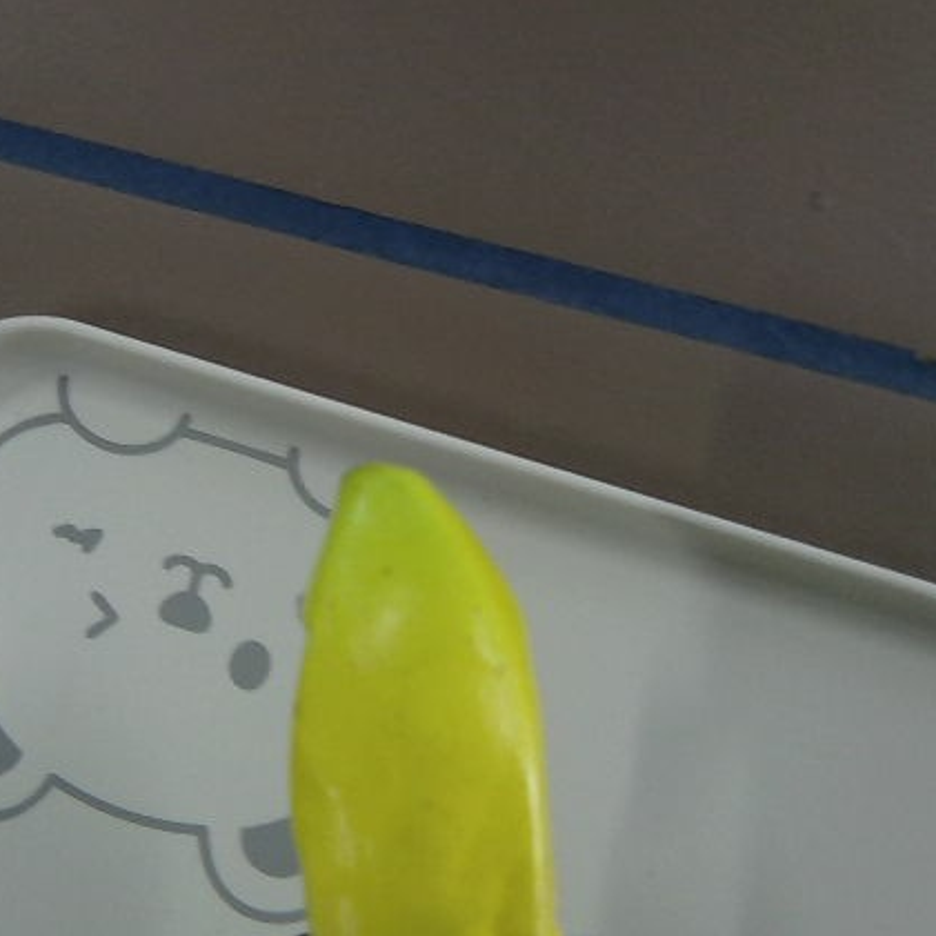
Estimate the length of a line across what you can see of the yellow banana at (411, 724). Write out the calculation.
Physical size ~ 3.4 cm
Edges: (294, 739), (541, 709)
Apparent size = sqrt((541 - 294)**2 + (739 - 709)**2) = 249 px
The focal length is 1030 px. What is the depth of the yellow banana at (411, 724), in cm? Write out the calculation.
Depth = focal length * physical size / apparent size = 1030 * 3.4 / 249 = 14.1 cm
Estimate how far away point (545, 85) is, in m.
0.24
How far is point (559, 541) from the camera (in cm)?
22.5
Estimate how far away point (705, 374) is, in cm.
22.9
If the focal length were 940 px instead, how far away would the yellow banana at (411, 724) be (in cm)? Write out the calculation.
Depth = focal length * physical size / apparent size = 940 * 3.4 / 249 = 12.8 cm
